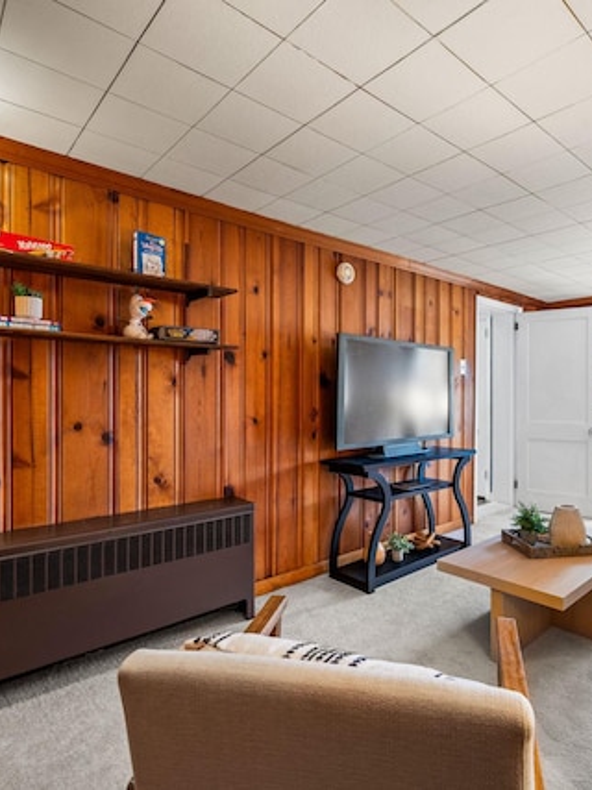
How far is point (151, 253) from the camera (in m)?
2.547
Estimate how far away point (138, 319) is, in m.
2.488
